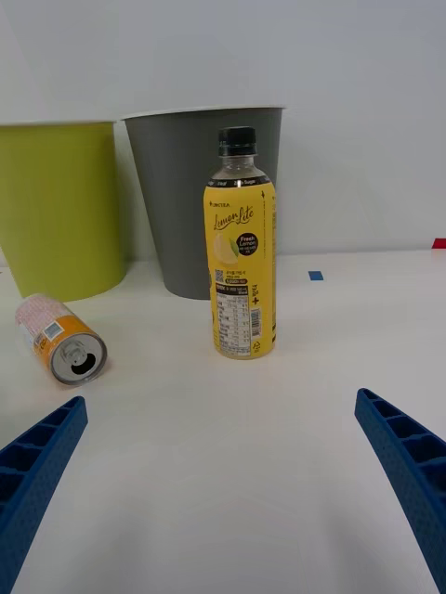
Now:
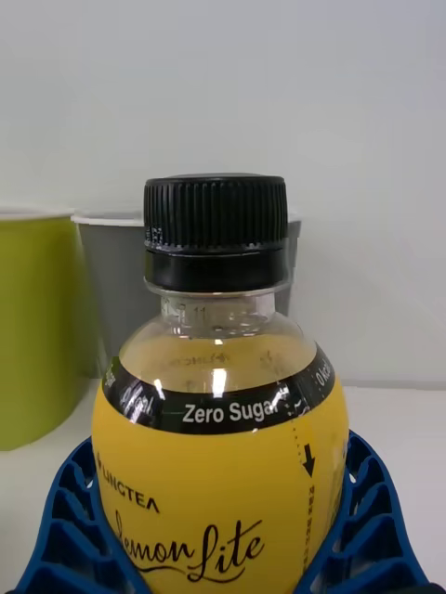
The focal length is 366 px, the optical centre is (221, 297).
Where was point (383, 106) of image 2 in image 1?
[342, 16]
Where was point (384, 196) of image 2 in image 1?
[346, 93]
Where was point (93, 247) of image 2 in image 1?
[140, 134]
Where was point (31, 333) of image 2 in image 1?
[93, 211]
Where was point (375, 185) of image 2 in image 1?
[339, 84]
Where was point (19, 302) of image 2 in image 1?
[84, 186]
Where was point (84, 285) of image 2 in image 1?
[119, 185]
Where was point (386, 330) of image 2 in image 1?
[354, 205]
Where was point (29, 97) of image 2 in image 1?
[63, 29]
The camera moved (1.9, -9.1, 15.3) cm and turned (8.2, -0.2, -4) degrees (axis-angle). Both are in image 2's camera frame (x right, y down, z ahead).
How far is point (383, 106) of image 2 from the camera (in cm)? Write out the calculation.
In image 1: (342, 16)
Lens distortion: too large to triangulate
Estimated depth ~ 37.4 cm
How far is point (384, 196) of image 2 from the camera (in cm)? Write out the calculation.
In image 1: (346, 93)
Lens distortion: small
With the camera's turn undone = (346, 93) rotated by (-8.2, 0.2, 4) degrees = (351, 165)
Shift in x = 351 - 384 = -33 px
Pixels from centre = 351 - 221 = 130 px
Depth = (focal length * move right - pixels from centre * move ahead) / shift = (366 * 1.9 - 130 * 15.3) / (-33) = (695.4 - 1989) / (-33) = -1293.6 / (-33) = 39.2 cm
